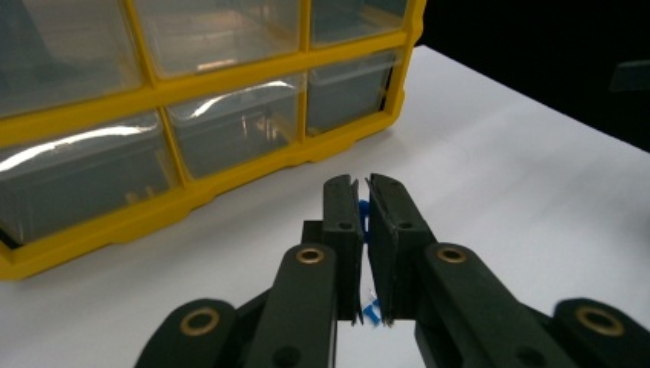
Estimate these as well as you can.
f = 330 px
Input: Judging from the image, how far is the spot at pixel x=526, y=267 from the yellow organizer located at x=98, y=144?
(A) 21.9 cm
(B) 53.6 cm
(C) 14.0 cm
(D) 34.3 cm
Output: D
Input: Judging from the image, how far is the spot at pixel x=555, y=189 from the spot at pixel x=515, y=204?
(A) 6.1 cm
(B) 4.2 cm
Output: A
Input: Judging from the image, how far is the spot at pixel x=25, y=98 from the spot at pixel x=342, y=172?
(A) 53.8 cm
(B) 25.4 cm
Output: B
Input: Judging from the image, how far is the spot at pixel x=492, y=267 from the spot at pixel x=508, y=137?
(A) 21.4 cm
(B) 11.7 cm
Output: A
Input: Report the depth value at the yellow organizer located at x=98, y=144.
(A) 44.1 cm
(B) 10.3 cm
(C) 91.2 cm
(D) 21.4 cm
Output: D
